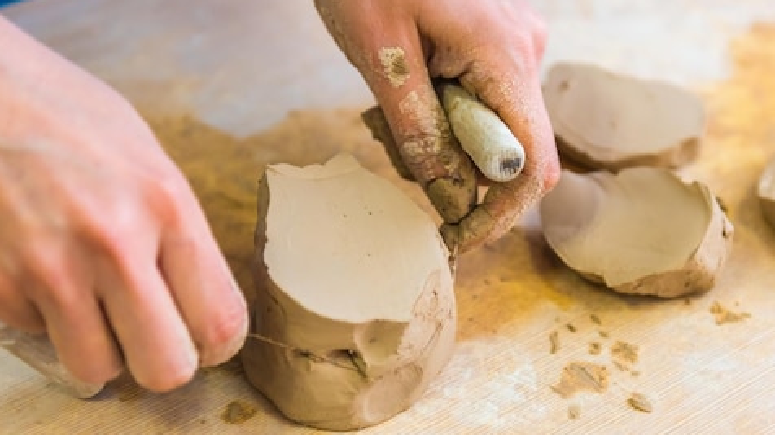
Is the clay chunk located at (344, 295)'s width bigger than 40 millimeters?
Yep.
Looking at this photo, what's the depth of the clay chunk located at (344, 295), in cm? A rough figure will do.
56 centimeters.
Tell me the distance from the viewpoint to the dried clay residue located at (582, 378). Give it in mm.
612 millimeters.
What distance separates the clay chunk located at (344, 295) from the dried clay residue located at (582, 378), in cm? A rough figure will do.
11 centimeters.
